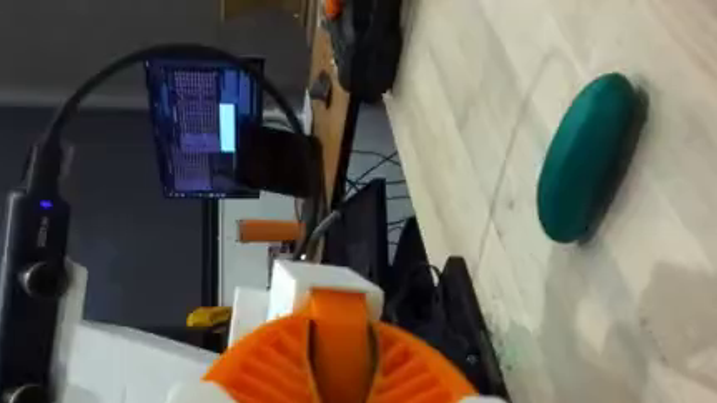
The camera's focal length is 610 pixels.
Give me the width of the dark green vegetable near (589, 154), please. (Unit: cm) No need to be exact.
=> 4 cm
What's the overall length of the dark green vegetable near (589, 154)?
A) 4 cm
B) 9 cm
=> B) 9 cm
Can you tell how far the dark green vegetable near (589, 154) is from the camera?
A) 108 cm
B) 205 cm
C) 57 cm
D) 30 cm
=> D) 30 cm
